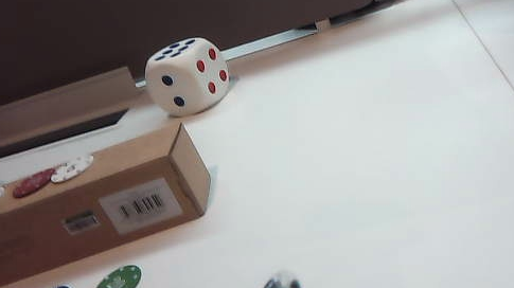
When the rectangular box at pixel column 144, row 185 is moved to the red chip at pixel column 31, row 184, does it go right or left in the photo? left
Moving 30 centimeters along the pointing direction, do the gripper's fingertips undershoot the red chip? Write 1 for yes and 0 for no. 0
